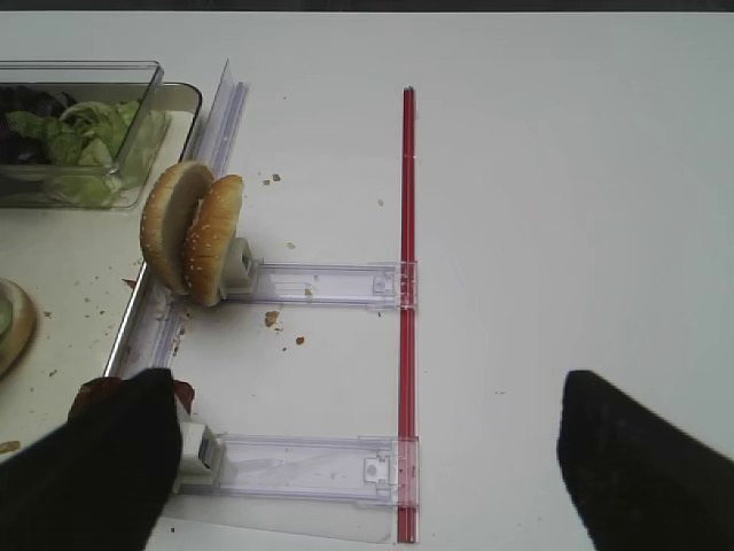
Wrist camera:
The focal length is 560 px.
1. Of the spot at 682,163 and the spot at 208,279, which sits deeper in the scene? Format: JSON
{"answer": "spot at 682,163"}
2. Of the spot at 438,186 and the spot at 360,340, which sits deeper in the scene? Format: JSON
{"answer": "spot at 438,186"}
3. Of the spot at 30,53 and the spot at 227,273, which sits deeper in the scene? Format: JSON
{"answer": "spot at 30,53"}
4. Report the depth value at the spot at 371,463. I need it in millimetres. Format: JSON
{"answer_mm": 327}
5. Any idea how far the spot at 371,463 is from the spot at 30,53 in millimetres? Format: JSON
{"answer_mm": 525}
